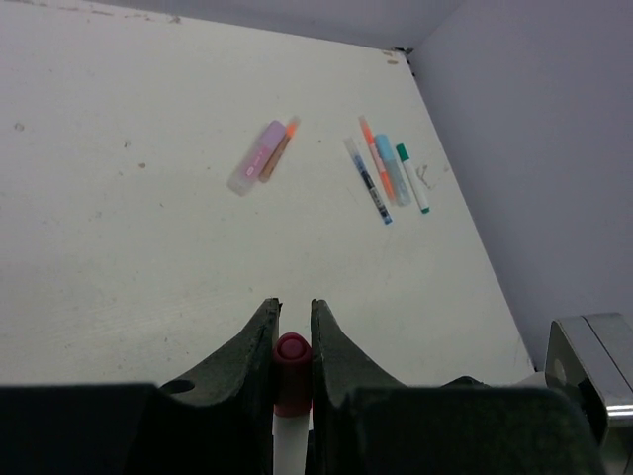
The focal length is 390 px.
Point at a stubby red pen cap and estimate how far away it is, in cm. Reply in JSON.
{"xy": [291, 351], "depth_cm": 11.9}
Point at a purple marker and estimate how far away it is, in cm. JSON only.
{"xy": [244, 175], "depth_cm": 45.3}
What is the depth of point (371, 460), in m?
0.03
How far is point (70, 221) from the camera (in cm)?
35.0
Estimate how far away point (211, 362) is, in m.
0.09
